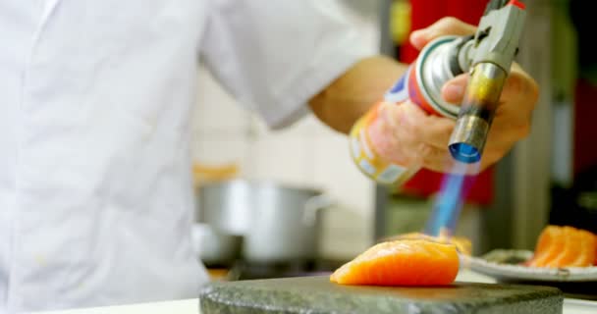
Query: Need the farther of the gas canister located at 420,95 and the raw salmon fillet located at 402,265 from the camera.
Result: gas canister
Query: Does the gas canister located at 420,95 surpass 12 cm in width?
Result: no
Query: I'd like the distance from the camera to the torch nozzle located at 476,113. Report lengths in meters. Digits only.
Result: 0.803
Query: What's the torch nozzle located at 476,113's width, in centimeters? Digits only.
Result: 2.2
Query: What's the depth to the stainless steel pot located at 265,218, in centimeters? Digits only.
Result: 218.2
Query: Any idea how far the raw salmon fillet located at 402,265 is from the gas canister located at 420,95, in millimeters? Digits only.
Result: 195
